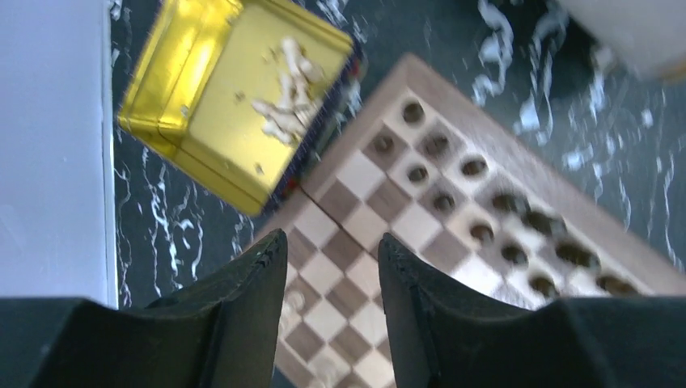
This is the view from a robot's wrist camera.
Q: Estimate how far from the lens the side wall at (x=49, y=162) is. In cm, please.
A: The side wall at (x=49, y=162) is at a depth of 38.0 cm.
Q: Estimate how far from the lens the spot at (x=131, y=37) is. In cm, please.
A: The spot at (x=131, y=37) is at a depth of 37.4 cm.
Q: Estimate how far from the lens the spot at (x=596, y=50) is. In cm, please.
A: The spot at (x=596, y=50) is at a depth of 25.3 cm.
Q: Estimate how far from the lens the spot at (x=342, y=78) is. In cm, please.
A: The spot at (x=342, y=78) is at a depth of 27.5 cm.
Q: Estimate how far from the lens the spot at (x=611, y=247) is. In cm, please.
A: The spot at (x=611, y=247) is at a depth of 24.9 cm.
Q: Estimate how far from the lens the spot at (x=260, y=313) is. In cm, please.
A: The spot at (x=260, y=313) is at a depth of 9.9 cm.
